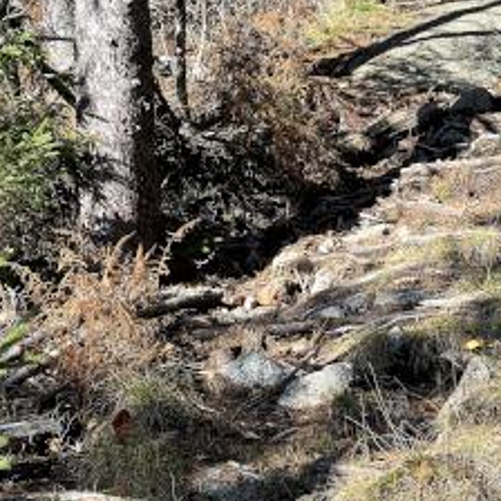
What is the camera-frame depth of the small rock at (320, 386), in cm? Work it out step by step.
Opposite edges: (278, 403), (353, 376)
Actual size across the view ≈ 41.3 cm
Size in the image = sqrt((353 - 278)^2 + (403 - 376)^2) = 80 px
Focal length ≈ 1330 px
Depth = focal length * actual size / size in the image = 1330 * 41.3 / 80 = 686.6 cm
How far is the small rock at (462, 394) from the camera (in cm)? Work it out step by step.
Opposite edges: (486, 356), (445, 426)
Actual size across the view ≈ 37.0 cm
Size in the image = sqrt((486 - 445)^2 + (426 - 356)^2) = 81 px
Depth = focal length * actual size / size in the image = 1330 * 37.0 / 81 = 607.5 cm
